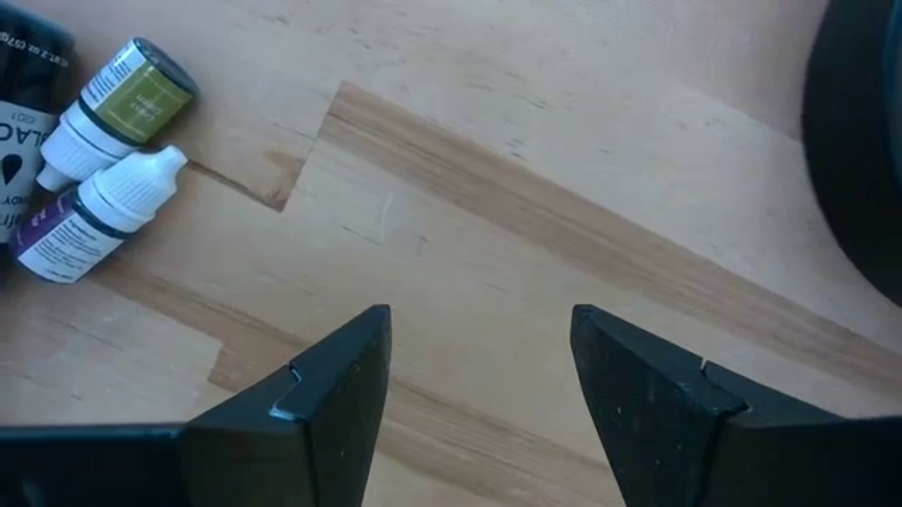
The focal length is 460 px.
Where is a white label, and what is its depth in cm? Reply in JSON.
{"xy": [61, 258], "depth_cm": 12.0}
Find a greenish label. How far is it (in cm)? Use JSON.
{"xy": [145, 100], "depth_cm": 11.9}
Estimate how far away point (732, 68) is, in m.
0.137
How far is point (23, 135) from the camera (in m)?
0.117
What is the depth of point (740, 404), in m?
0.060
